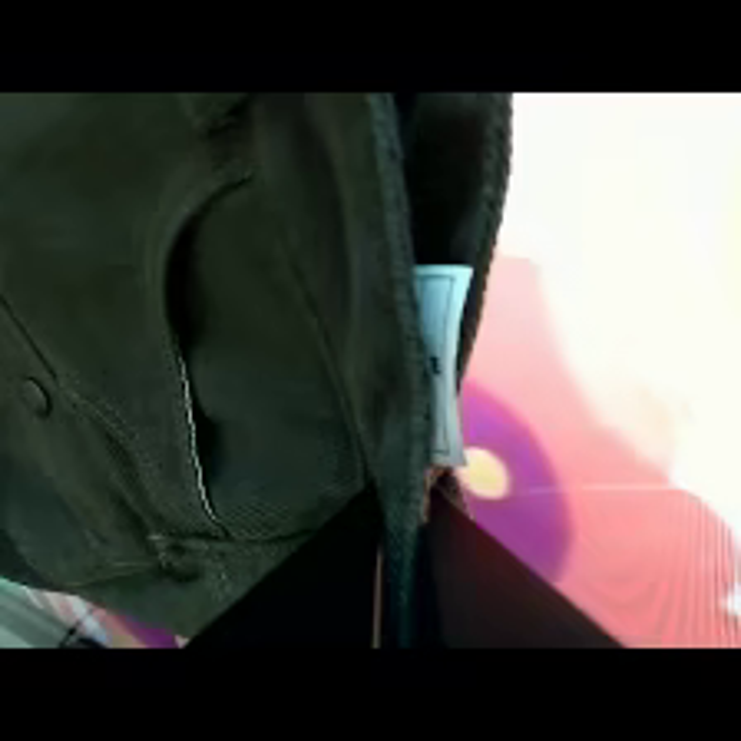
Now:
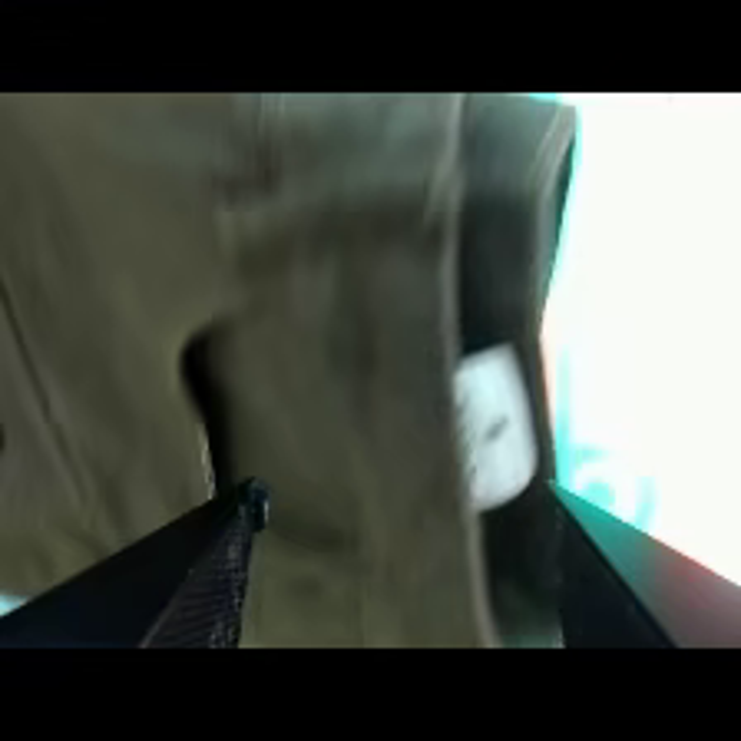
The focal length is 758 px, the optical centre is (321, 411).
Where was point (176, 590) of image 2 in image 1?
on the gripper
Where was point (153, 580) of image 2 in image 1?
on the gripper
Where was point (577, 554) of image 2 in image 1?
on the gripper
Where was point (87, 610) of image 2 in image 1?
on the gripper
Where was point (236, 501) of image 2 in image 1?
on the gripper
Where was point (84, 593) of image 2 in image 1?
on the gripper
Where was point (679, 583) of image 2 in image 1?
on the gripper
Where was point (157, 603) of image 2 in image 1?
on the gripper
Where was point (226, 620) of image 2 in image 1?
on the gripper
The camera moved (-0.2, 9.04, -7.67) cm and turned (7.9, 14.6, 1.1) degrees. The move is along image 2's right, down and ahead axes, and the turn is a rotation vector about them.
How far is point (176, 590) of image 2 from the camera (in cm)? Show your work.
Same point in image 1: it moves with the camera, so can't triangulate
Depth ~ 11.8 cm
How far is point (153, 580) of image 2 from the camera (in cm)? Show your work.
Same point in image 1: it moves with the camera, so can't triangulate
Depth ~ 11.7 cm
